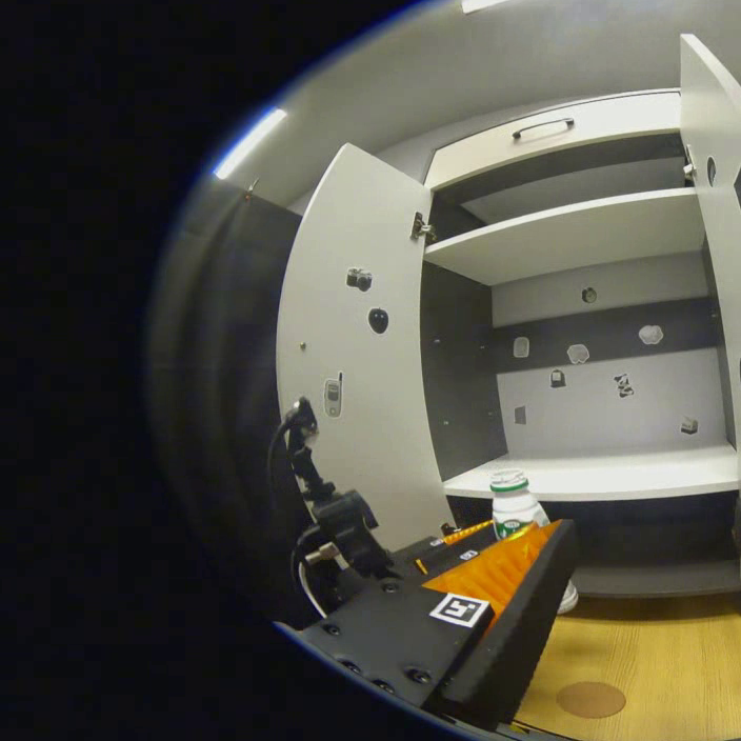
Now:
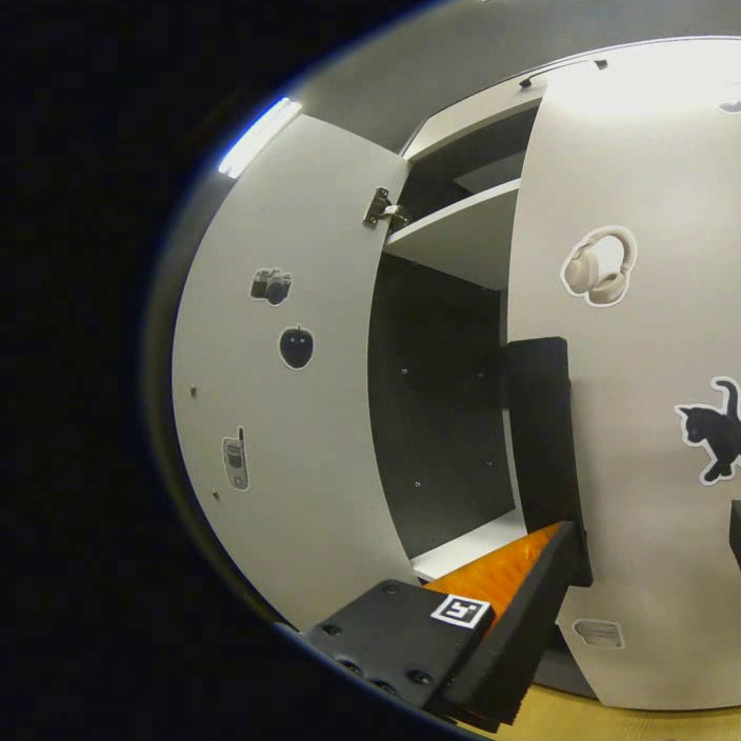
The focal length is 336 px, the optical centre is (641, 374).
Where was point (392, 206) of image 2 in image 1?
[426, 226]
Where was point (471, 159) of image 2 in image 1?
[475, 191]
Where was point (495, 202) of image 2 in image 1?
[508, 230]
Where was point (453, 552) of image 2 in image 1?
[470, 479]
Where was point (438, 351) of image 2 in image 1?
[457, 329]
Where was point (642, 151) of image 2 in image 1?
[598, 204]
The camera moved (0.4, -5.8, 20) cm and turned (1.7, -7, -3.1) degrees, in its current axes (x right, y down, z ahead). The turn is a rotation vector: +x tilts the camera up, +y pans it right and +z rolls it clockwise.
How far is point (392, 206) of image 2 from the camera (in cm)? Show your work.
Match in image 1: (426, 226)
Lens distortion: too large to triangulate
Estimated depth ≈ 25.5 cm
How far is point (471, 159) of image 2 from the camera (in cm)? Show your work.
Match in image 1: (475, 191)
Lens distortion: too large to triangulate
Estimated depth ≈ 30.5 cm
